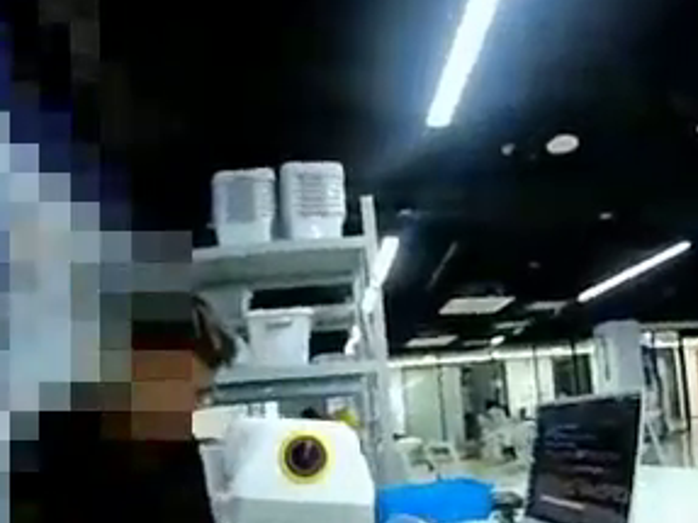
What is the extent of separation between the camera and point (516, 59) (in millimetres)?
2427

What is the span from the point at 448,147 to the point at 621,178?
139.6 cm

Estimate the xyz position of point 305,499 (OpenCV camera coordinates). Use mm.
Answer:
(-23, 122, 243)

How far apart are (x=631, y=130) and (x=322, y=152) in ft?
6.548

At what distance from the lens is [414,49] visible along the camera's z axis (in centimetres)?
244.9

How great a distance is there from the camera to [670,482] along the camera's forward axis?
3.576 ft

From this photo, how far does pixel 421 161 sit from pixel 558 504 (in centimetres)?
287.4

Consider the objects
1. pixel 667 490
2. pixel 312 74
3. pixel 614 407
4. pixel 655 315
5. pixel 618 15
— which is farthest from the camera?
pixel 655 315

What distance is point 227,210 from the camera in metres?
2.551

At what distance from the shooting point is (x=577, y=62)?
238.0 cm

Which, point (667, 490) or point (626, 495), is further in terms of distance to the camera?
point (667, 490)

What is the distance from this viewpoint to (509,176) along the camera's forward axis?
3533 millimetres

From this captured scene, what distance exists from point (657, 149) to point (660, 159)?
0.137m

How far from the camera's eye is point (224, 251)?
96.80 inches

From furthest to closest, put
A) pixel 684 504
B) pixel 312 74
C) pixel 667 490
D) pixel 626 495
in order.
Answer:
pixel 312 74
pixel 667 490
pixel 684 504
pixel 626 495

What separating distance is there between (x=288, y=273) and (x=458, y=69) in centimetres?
138.2

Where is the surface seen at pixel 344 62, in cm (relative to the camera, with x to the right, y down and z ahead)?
(-2.1, -104.2, 252.6)

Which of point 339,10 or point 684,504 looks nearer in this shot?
point 684,504

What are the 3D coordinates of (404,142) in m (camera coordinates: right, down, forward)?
(0.350, -0.767, 3.208)

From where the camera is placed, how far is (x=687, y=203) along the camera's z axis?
3632mm

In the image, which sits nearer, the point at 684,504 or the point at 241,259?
the point at 684,504

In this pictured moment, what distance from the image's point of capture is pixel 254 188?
8.516 feet

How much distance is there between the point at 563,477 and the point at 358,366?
4.849 feet
